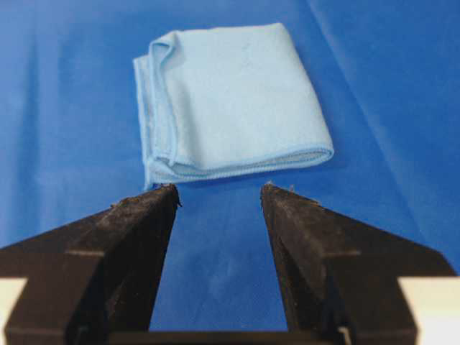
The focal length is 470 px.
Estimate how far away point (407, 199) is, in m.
0.348
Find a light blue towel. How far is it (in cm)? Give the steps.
Location: (228, 106)
Endpoints: (138, 112), (312, 89)
Apparent span = √((312 - 138)² + (112 - 89)²) = 176 px
Physical span ≈ 14.7 cm
Depth = focal length × physical span / apparent span = 470 × 14.7 / 176 = 39.3 cm
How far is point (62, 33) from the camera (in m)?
0.468
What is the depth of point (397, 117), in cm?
39.7
